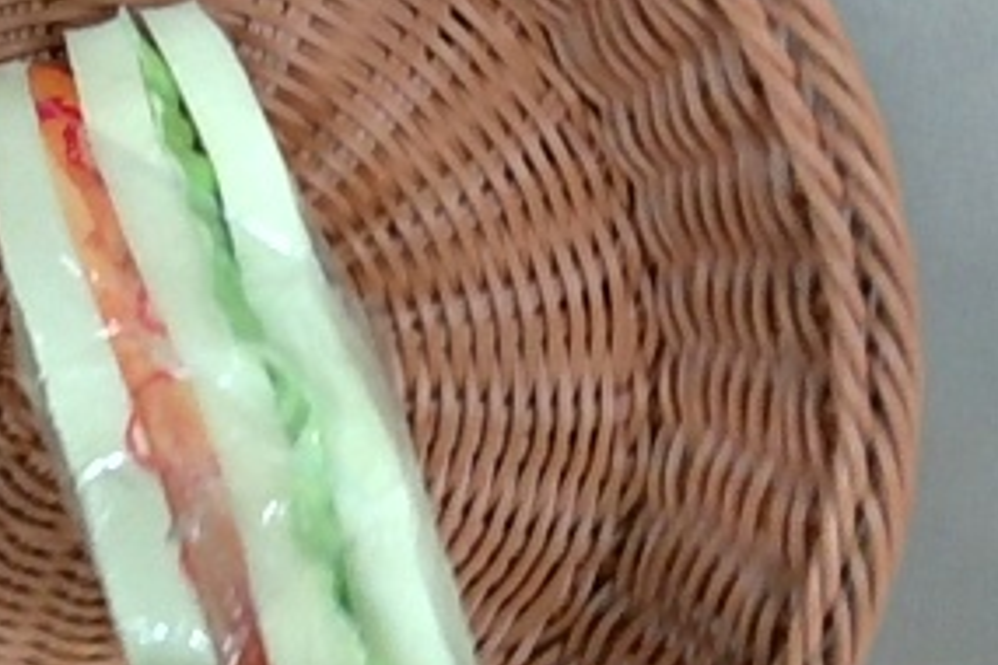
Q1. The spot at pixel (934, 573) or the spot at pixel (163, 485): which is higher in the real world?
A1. the spot at pixel (163, 485)

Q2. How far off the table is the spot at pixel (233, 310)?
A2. 0.080 meters

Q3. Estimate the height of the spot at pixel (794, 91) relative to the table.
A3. 0.059 meters

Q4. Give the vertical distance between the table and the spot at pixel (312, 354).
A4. 0.084 meters

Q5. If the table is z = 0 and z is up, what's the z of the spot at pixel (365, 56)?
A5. 0.016 meters

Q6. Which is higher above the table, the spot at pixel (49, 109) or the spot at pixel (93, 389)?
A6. the spot at pixel (93, 389)

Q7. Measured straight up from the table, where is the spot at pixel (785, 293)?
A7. 0.046 meters

